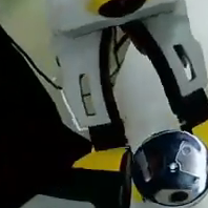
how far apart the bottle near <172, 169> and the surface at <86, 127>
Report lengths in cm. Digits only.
6.4
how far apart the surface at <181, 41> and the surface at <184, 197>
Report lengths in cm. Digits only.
9.6
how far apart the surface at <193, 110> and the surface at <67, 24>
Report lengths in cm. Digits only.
9.5
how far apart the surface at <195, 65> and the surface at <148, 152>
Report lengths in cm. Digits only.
6.5
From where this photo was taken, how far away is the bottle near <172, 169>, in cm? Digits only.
10.7
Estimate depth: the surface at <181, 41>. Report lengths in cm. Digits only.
13.2
